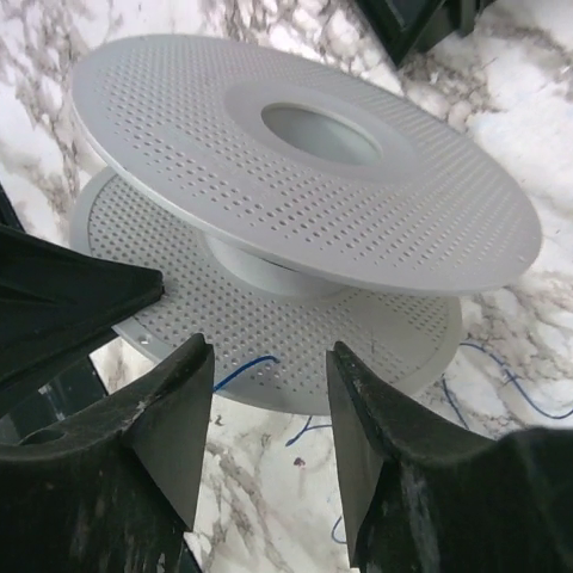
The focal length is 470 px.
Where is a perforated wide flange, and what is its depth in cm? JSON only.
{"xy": [406, 209], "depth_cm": 16.4}
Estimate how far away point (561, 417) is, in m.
0.319
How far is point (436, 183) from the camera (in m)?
0.190
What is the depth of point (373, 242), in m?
0.141
